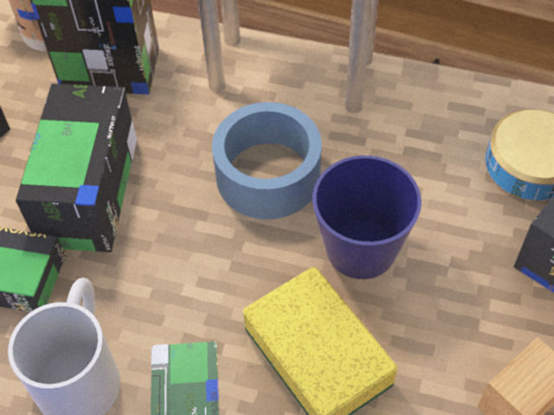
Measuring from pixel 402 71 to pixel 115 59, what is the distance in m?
0.285

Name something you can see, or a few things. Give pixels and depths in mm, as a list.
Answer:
- cup [365,213]: 781 mm
- sponge [318,347]: 686 mm

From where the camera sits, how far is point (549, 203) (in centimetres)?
71.2

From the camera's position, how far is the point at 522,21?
1.832 meters

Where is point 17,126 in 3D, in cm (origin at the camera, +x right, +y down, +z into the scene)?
(-25.4, -7.9, 86.1)

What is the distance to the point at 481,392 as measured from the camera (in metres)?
0.700

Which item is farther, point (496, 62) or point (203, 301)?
point (496, 62)

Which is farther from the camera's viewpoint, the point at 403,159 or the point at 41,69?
the point at 41,69

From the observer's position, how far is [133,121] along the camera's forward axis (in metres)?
0.861

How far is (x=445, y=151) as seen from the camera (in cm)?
83.3

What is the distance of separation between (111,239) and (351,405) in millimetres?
258

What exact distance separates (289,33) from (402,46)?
24.3 centimetres

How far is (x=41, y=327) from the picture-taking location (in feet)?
2.221

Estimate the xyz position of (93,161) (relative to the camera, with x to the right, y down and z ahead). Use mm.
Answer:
(-155, -39, 740)

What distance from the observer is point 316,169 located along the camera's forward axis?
0.777m

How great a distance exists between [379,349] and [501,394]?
0.097 meters

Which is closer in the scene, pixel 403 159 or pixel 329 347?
pixel 329 347

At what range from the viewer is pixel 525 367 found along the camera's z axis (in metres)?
0.659
